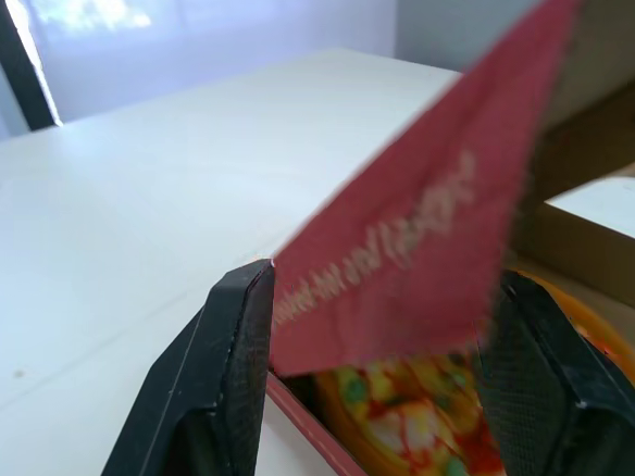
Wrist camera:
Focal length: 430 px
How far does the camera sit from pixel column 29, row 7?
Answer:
65.3 cm
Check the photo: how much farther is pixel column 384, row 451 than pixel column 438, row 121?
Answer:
11.1 cm
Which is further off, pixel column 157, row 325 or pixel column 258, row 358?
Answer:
pixel column 157, row 325
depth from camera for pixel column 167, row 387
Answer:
6.3 cm
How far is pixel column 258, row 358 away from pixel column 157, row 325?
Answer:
20.2 cm
